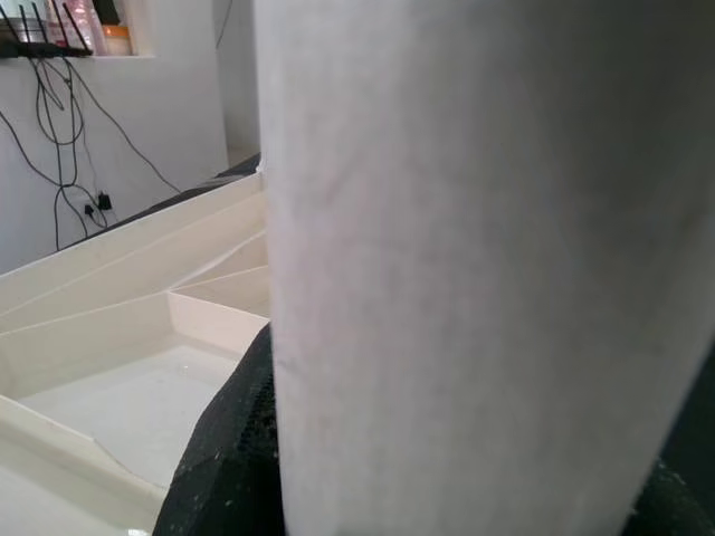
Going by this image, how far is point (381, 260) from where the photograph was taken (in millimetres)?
49

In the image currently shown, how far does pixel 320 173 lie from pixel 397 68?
1.3 cm

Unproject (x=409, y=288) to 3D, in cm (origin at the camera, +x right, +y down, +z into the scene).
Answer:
(0.6, 0.3, 4.9)

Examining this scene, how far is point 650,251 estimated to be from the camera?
0.05 m

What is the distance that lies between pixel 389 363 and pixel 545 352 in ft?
0.06

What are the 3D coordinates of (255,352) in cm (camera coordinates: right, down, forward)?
(-1.8, 1.6, 8.0)

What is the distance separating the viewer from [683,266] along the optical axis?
0.157 feet

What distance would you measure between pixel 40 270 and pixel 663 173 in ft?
1.21

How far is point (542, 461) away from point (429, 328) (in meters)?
0.02

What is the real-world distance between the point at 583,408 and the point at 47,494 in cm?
22.2

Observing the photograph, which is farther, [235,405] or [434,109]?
[235,405]

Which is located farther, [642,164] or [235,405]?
[235,405]

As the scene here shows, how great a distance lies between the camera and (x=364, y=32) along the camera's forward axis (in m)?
0.04

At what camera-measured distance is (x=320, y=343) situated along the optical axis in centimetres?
5.4

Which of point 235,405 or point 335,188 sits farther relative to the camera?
point 235,405

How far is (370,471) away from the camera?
5.8cm

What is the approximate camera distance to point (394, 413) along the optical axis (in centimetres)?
5.4

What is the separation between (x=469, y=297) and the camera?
48 millimetres

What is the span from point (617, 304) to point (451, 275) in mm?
18

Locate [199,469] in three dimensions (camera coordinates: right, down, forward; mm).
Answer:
(-21, 28, 62)

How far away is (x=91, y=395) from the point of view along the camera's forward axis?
24.9 cm
